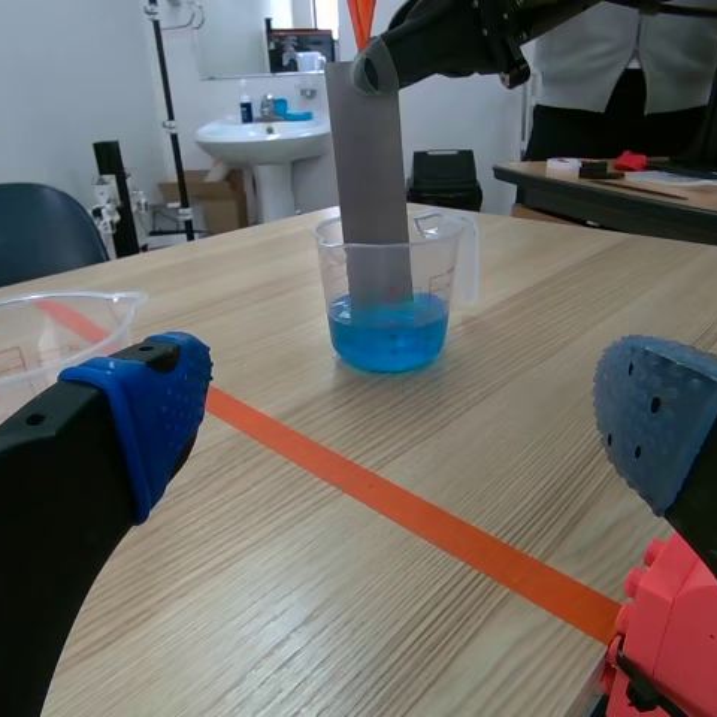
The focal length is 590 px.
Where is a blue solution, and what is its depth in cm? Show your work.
Pixel: (387, 336)
Edge pixels: (331, 334), (446, 331)
Apparent span = sqrt((446 - 331)^2 + (334 - 331)^2) = 115 px
Physical span: about 7.3 cm
Distance from the camera = focal length * physical span / apparent span = 590 * 7.3 / 115 = 37.5 cm
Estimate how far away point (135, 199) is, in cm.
196.0
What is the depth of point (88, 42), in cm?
206.9
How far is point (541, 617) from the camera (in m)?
0.20
